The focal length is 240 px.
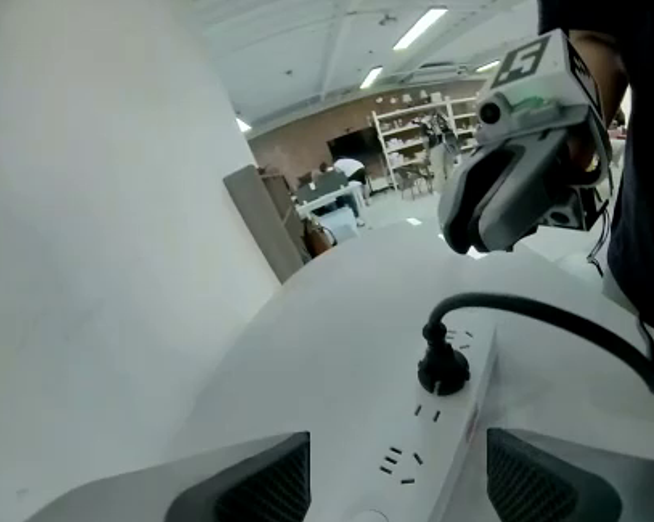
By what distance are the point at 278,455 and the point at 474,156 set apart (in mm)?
224

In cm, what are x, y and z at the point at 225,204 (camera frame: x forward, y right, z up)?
(94.7, -38.2, 21.5)

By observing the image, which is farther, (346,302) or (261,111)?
(261,111)

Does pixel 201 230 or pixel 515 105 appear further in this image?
pixel 201 230

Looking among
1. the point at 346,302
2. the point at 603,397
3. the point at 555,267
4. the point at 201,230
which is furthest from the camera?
the point at 201,230

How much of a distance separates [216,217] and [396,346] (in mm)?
753

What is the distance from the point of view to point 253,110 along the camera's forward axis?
4079 millimetres

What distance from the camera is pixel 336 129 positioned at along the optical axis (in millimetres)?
4633

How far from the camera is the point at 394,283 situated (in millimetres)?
345

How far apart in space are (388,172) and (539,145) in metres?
4.462

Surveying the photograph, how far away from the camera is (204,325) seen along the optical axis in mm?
498

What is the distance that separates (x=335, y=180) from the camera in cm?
335.0

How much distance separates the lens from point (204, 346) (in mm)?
460

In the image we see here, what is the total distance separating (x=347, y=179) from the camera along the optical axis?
362.2 cm

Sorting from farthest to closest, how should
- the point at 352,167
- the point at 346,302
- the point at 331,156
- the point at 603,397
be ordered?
1. the point at 331,156
2. the point at 352,167
3. the point at 346,302
4. the point at 603,397

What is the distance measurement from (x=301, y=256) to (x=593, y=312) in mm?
1104

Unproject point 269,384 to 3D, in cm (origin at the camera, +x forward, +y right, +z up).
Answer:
(27.8, -7.7, -14.6)

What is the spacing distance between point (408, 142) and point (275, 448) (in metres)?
4.664

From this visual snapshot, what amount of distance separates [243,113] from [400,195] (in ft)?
9.759

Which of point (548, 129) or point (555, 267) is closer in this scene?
point (548, 129)

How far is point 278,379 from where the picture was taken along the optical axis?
0.910 ft

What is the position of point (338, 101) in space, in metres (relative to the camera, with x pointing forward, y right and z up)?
(4.530, 0.061, 3.080)

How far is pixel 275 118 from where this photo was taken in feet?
15.131
